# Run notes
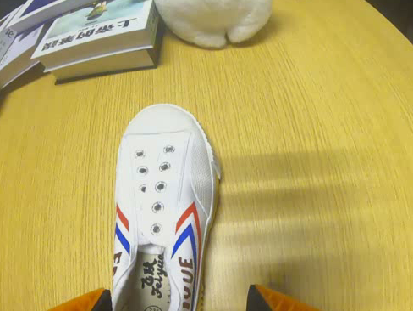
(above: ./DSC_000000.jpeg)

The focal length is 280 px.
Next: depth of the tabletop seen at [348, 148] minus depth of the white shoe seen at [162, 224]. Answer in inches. The tabletop seen at [348, 148] is farther by 2.4in.
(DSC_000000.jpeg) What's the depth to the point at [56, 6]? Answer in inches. 13.4in from the camera.
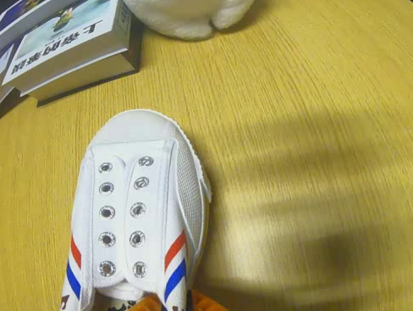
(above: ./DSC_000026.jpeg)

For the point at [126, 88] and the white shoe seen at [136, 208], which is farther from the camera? That's the point at [126, 88].
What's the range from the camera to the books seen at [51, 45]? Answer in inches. Estimated at 10.5in.
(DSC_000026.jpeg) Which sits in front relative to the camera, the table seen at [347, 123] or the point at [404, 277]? The point at [404, 277].
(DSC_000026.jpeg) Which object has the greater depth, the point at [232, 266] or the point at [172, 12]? Farther: the point at [172, 12]
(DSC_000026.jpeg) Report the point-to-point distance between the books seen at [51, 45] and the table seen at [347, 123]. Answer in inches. About 12.7in.
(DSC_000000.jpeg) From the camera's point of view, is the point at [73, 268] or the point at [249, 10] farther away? The farther one is the point at [249, 10].
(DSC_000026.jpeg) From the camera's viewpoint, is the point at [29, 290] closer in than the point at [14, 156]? yes
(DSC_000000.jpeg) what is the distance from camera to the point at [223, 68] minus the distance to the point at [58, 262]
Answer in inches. Around 3.5in deeper.
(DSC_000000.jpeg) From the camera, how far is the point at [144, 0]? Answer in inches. About 12.7in.
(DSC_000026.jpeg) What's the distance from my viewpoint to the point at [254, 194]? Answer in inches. Roughly 8.2in.
